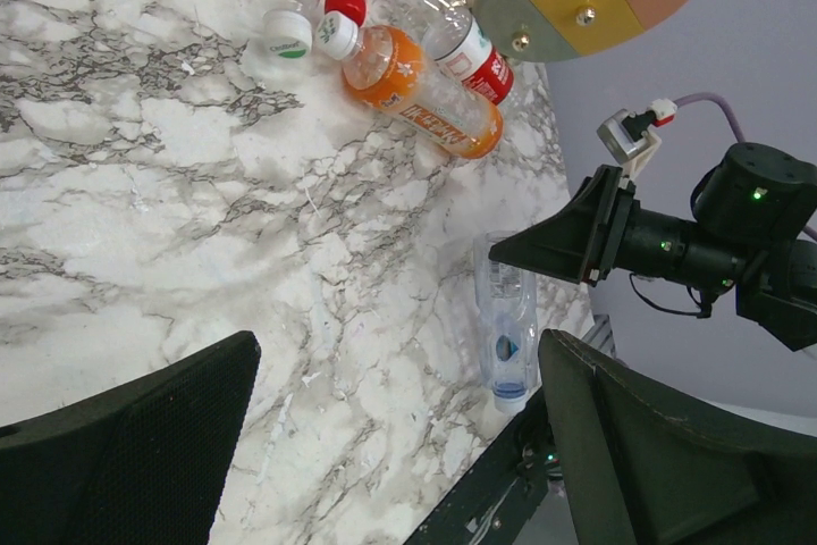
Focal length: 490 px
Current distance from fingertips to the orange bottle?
approx. 30.1cm
